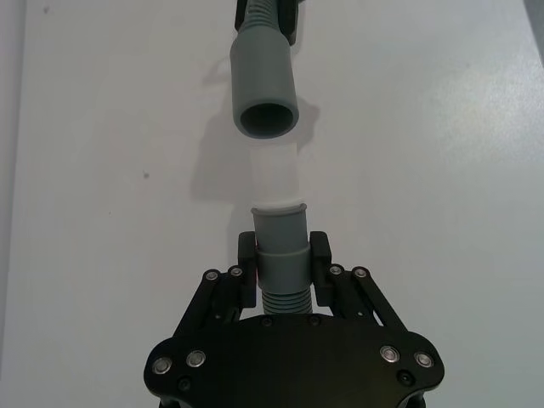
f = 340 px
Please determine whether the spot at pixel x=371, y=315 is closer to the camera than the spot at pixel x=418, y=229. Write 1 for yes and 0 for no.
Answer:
1
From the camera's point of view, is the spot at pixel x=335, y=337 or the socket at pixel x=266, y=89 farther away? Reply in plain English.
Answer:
The socket at pixel x=266, y=89 is further away.
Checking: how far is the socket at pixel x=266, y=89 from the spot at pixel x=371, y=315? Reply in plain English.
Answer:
That's roughly 9.4 cm.
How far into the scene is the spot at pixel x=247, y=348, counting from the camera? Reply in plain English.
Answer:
Roughly 9.7 cm.
